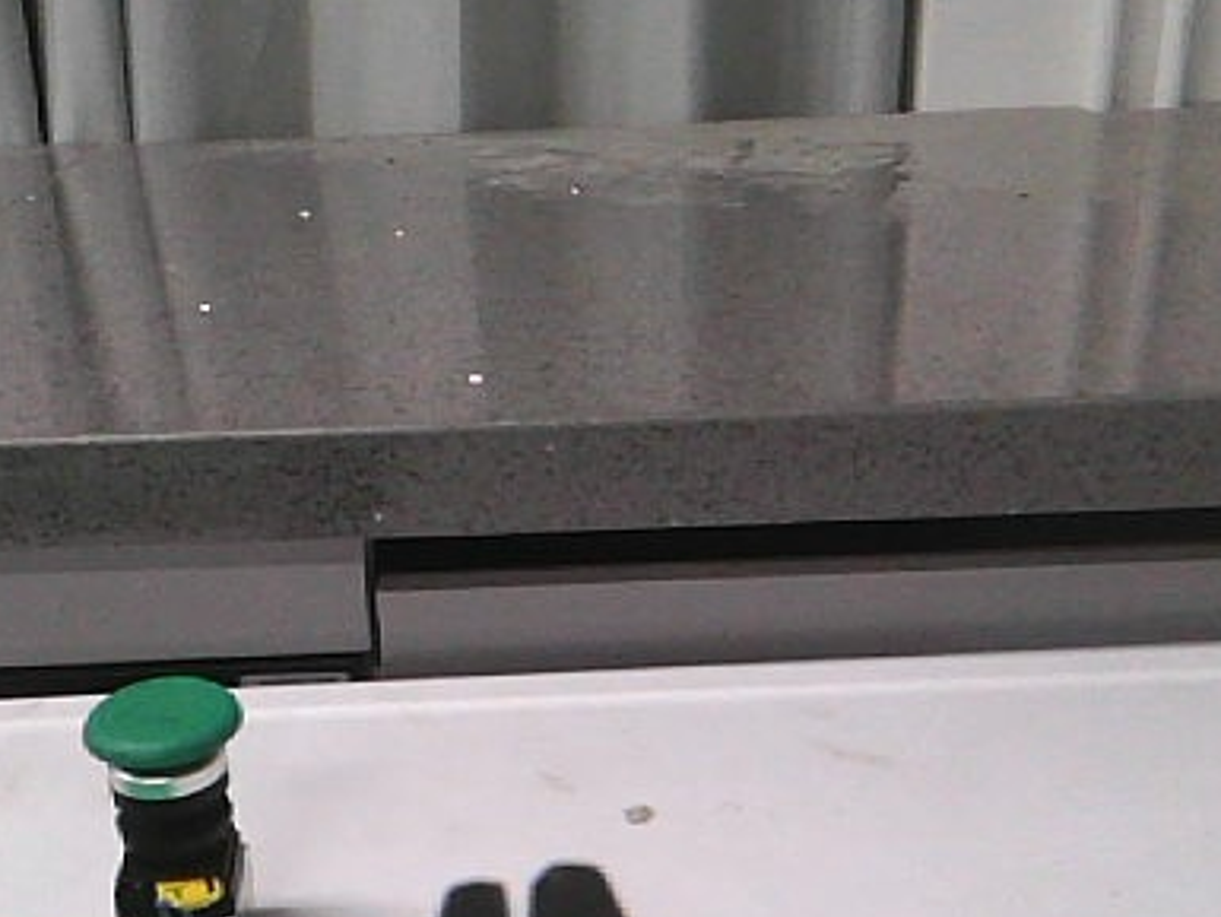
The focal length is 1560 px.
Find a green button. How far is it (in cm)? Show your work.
Pixel: (156, 728)
Opposite edges: (87, 725), (239, 725)
Apparent span = 239 − 87 = 152 px
Real span ≈ 3.7 cm
Distance = focal length × real span / apparent span = 1560 × 3.7 / 152 = 38.0 cm
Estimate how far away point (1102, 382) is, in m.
0.530
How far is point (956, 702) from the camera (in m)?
0.532
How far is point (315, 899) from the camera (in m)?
0.443
